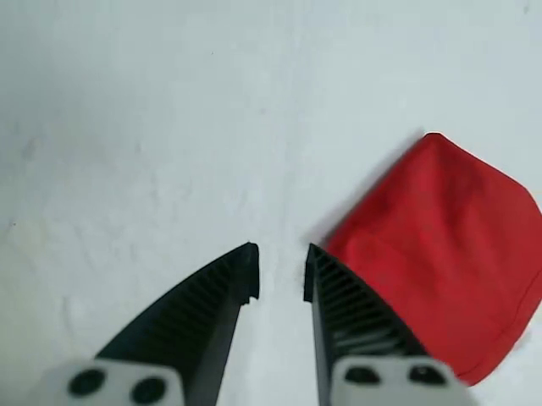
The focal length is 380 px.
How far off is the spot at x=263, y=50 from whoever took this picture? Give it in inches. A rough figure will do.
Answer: 12 inches
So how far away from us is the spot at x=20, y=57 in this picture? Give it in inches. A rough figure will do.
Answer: 11 inches
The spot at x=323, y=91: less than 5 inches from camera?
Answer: no
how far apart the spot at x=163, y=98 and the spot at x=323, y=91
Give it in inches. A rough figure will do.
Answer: 5 inches
